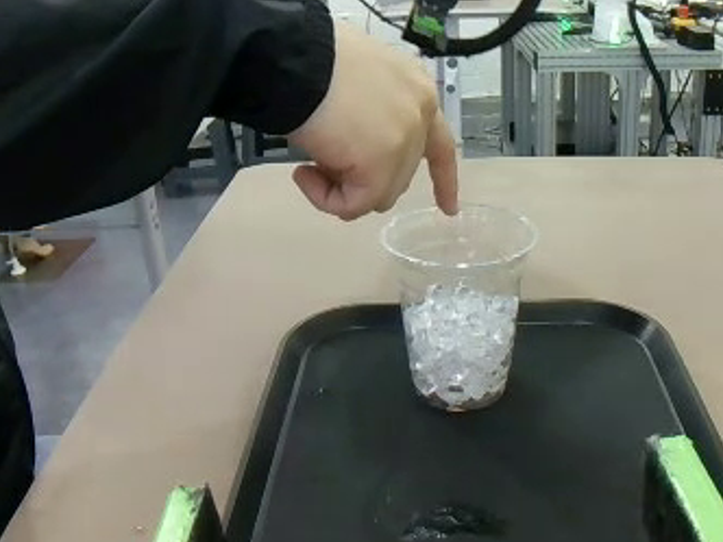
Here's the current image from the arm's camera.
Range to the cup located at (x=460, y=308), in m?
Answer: 0.430 meters, roughly.
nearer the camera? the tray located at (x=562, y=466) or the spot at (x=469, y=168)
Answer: Going with the tray located at (x=562, y=466).
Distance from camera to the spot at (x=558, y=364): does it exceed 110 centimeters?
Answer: No.
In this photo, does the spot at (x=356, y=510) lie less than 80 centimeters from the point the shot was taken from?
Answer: Yes.
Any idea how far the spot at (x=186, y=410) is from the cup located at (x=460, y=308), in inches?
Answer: My estimate is 7.6 inches.
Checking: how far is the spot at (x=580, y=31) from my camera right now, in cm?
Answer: I'd estimate 252.8 centimeters.
